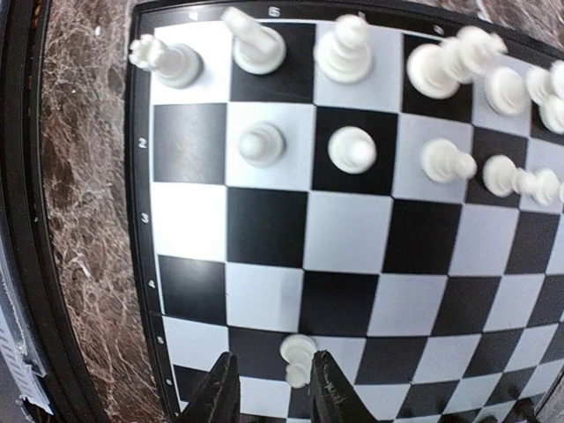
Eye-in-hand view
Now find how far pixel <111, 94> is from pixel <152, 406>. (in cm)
20.5cm
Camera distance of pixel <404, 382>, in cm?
12.9cm
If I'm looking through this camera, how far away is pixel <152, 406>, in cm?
17.7cm
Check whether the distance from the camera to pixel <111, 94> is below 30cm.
yep
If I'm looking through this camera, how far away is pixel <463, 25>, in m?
0.087m
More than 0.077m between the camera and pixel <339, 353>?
yep
